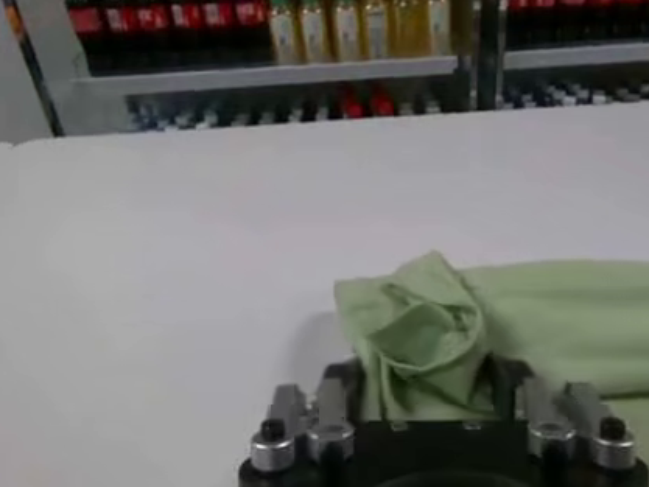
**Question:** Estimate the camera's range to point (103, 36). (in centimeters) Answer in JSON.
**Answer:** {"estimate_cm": 123.7}

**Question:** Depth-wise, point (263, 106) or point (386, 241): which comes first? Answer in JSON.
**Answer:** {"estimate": "point (386, 241)"}

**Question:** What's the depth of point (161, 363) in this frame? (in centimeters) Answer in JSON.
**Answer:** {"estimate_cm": 28.3}

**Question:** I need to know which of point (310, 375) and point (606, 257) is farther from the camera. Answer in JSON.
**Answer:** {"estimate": "point (606, 257)"}

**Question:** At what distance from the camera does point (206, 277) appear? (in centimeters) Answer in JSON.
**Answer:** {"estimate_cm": 34.8}

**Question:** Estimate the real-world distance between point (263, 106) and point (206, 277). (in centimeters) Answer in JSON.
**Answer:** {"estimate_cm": 122.7}

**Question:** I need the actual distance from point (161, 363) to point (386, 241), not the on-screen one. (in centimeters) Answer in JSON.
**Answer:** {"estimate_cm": 16.5}

